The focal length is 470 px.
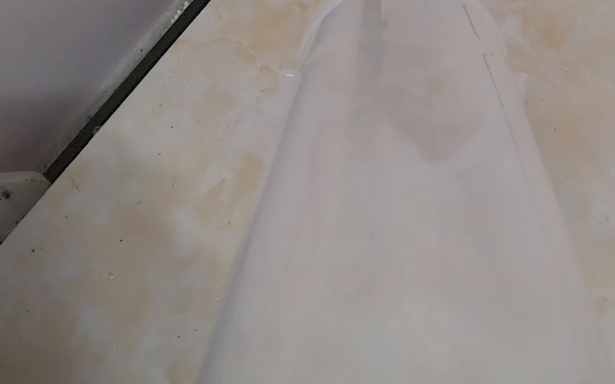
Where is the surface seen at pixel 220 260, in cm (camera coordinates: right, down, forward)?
(-4.0, 3.1, 24.8)

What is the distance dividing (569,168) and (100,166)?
24.8cm

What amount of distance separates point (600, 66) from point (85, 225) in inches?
11.23

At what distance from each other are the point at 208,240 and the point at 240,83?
0.083 meters

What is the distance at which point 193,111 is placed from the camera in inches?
10.83

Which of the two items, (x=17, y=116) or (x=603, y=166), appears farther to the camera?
(x=17, y=116)

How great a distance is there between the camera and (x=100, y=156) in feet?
0.915

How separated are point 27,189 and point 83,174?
0.145 feet

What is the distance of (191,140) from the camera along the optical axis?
0.888 feet

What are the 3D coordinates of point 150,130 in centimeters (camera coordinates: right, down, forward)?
(-8.2, -3.3, 27.8)

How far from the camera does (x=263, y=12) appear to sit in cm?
28.5

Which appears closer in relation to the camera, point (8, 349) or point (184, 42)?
point (8, 349)

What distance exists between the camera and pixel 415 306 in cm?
6.2

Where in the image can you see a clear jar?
[406, 204]

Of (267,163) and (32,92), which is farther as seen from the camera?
(32,92)

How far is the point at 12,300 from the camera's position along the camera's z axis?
0.873 feet

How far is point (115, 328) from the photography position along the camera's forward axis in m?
0.251

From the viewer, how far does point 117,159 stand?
277mm
